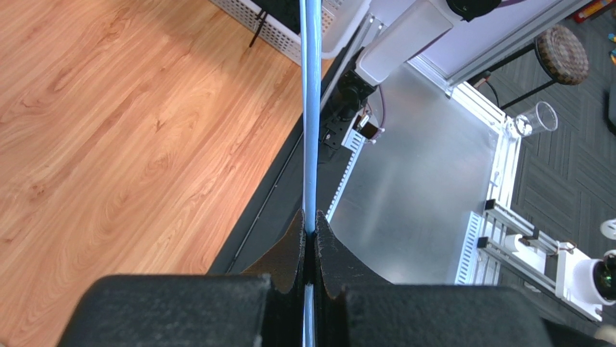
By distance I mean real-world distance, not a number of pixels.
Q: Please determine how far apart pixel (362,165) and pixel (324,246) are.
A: 0.60 m
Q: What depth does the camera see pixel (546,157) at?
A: 2.38 m
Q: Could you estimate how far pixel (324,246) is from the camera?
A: 0.10 m
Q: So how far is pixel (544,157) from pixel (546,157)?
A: 0.03 m
